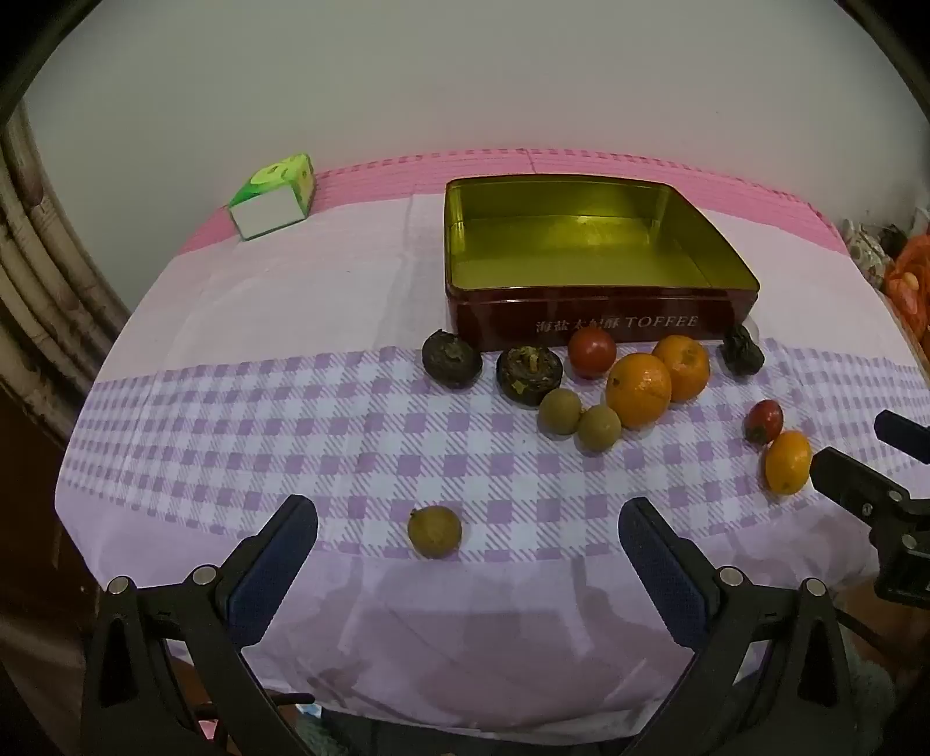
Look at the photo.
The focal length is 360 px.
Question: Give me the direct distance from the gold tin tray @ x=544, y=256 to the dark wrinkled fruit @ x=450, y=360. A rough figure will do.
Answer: Roughly 15 centimeters

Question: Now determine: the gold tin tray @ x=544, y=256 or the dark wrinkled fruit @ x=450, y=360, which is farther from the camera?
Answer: The gold tin tray

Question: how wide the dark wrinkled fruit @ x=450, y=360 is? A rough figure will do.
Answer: Roughly 4 centimeters

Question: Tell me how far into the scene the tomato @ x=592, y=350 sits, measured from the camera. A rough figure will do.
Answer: Roughly 20 centimeters

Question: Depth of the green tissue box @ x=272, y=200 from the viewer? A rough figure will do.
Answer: Roughly 35 centimeters

